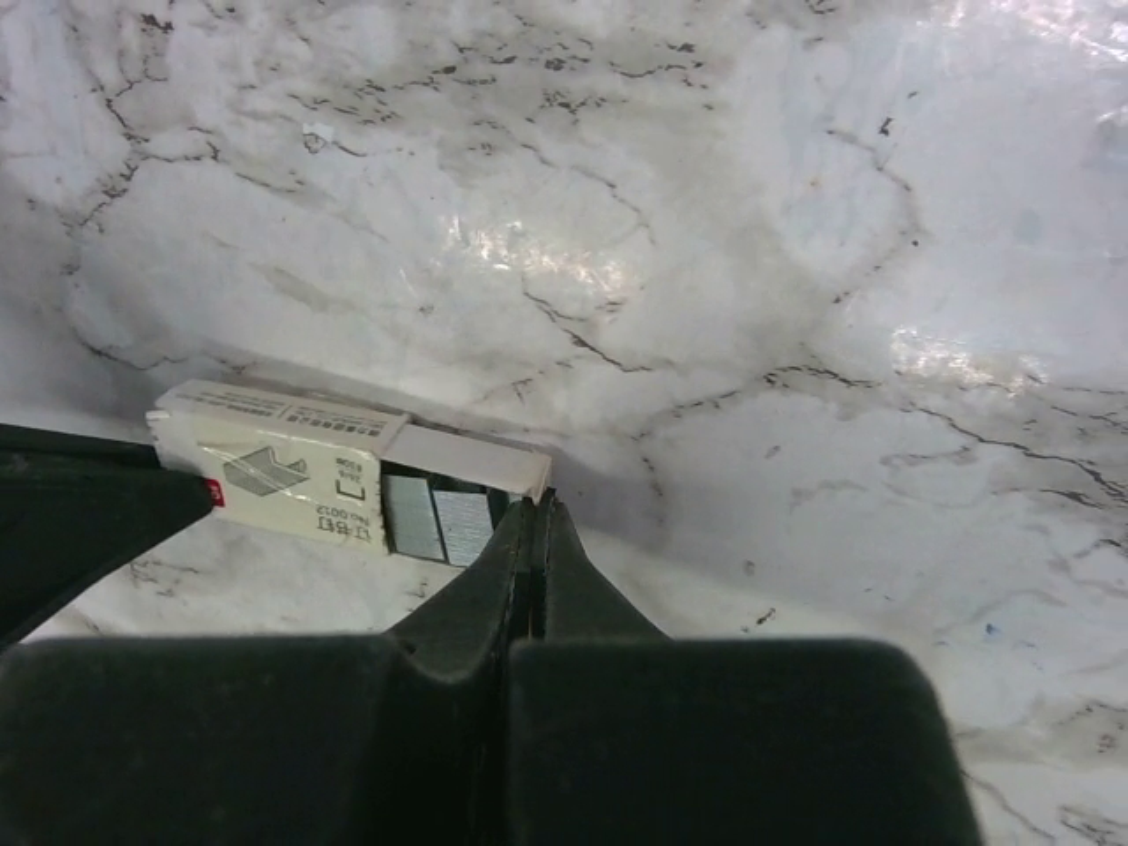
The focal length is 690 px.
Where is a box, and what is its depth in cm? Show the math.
Pixel: (342, 474)
Edge pixels: (154, 438), (506, 504)
Size in the image = sqrt((506 - 154)**2 + (504 - 438)**2) = 358 px
Physical size ~ 8.2 cm
Depth = focal length * physical size / size in the image = 690 * 8.2 / 358 = 15.8 cm
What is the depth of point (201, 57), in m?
0.133
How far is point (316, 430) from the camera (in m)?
0.148
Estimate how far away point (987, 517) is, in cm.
13.0
